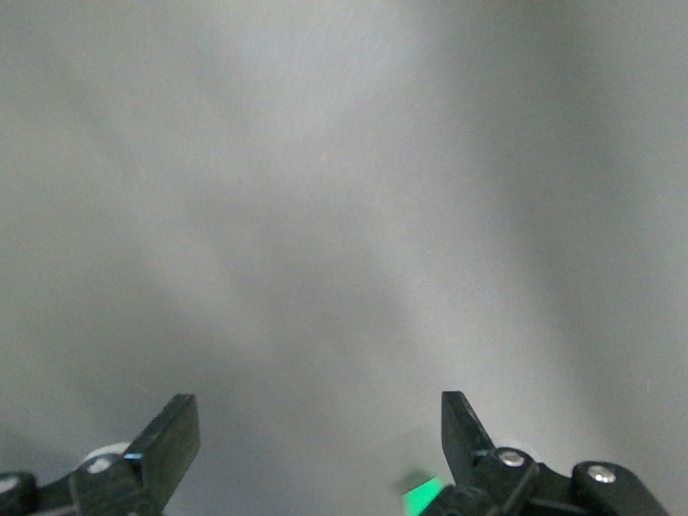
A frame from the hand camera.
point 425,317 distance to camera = 350 millimeters
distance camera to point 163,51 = 285 millimeters
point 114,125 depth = 299 millimeters
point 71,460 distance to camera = 387 millimeters
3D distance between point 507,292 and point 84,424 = 393 millimeters
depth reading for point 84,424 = 376 millimeters
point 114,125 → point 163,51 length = 64 millimeters
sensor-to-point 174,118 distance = 298 millimeters
